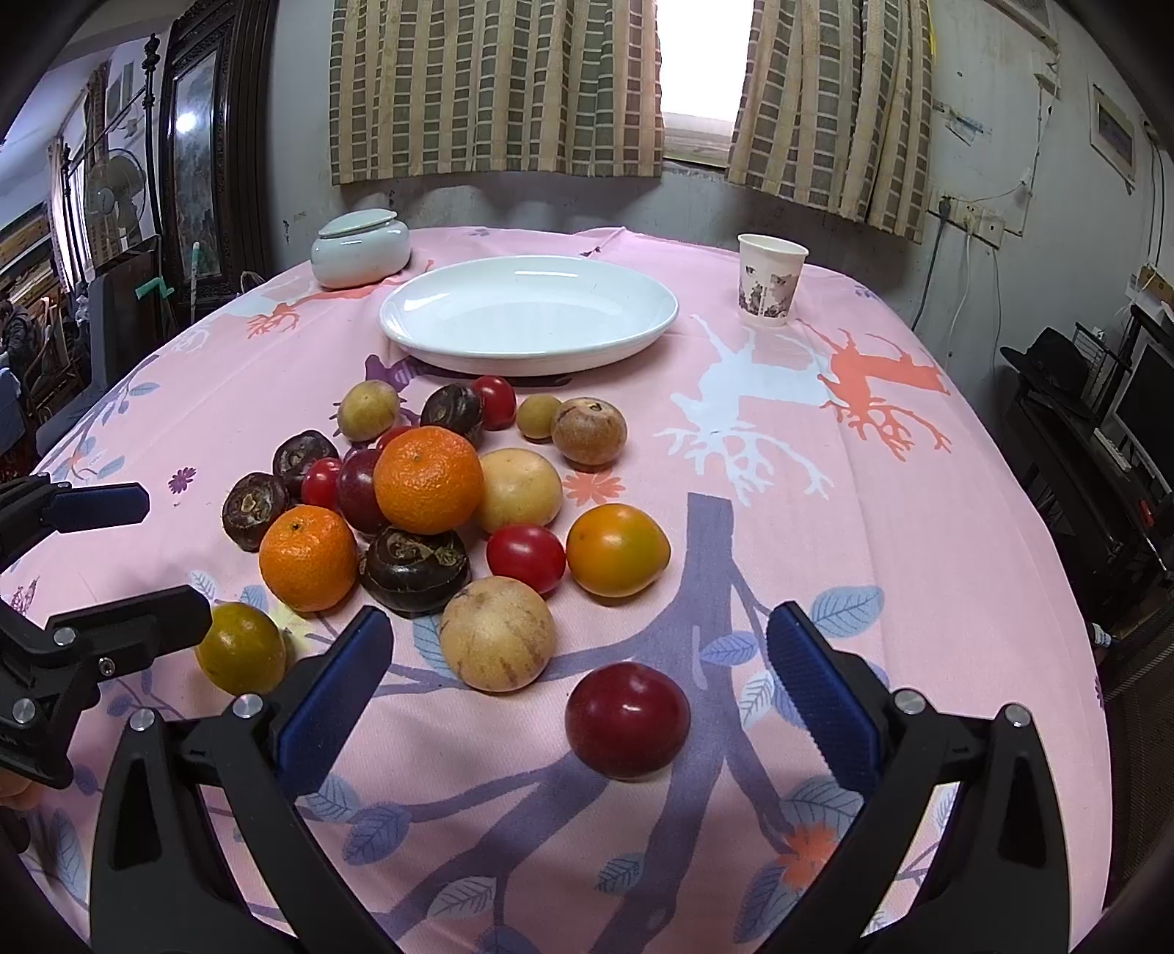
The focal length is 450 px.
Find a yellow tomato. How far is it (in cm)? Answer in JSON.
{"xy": [617, 548], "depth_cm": 17.0}
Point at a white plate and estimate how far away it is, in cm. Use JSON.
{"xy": [519, 316], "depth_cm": 38.9}
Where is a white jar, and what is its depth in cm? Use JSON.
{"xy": [365, 246], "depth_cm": 45.0}
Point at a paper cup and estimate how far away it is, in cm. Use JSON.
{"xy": [772, 263], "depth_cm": 36.0}
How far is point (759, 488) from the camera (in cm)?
23.3
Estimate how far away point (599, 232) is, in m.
0.626
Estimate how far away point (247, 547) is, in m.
0.185
